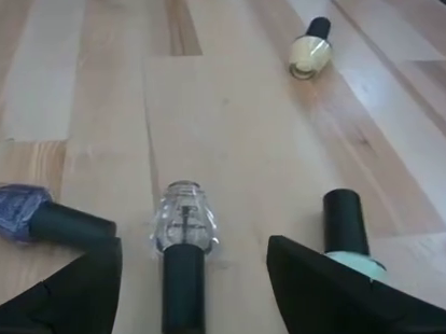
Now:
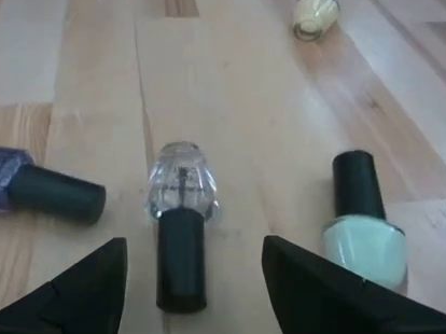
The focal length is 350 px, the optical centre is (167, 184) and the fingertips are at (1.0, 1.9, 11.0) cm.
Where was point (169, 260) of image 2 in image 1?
[173, 290]
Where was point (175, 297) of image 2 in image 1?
[178, 325]
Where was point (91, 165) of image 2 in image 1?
[102, 201]
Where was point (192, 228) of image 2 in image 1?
[194, 261]
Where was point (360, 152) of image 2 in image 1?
[347, 191]
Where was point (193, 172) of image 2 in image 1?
[194, 210]
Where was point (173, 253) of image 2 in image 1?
[177, 285]
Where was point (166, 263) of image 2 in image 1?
[170, 293]
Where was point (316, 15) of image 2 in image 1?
[310, 56]
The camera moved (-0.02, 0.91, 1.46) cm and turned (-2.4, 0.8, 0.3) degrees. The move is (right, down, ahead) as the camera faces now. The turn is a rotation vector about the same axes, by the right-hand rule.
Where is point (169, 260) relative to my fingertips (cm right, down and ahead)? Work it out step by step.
Match in image 1: (173, 290)
Lens distortion: small, but the point shifts too little to triangulate reliably
Estimated depth: about 11.3 cm
Right of the camera = (x - centre x) * depth / focal length = (169 - 167) * 11.3 / 350 = 0.1 cm
Down from the camera = (y - centre y) * depth / focal length = (260 - 184) * 11.3 / 350 = 2.5 cm
Offset = (right, down, depth) - fingertips = (0.1, 2.5, 11.3) - (1.0, 1.9, 11.0) = (-0.9, 0.6, 0.3) cm
Between the fingers? yes
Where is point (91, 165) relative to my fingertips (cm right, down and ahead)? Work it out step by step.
Match in image 1: (102, 201)
Lens distortion: small
Without the rotation = (102, 201) rotated by (2.4, -0.8, -0.3) degrees = (97, 187)
Shift in y = 187 - 165 = 22 px
Pixels from centre = 187 - 184 = 3 px
Depth = (focal length * move down - pixels from centre * move ahead) / shift = (350 * 0.91 - 3 * 1.46) / 22 = (318.5 - 4.38) / 22 = 314.12 / 22 = 14.3 cm
Right of the camera = (x - centre x) * depth / focal length = (91 - 167) * 14.3 / 350 = -3.1 cm
Down from the camera = (y - centre y) * depth / focal length = (165 - 184) * 14.3 / 350 = -0.8 cm
Offset = (right, down, depth) - fingertips = (-3.1, -0.8, 14.3) - (1.0, 1.9, 11.0) = (-4.1, -2.7, 3.3) cm
Between the fingers? no
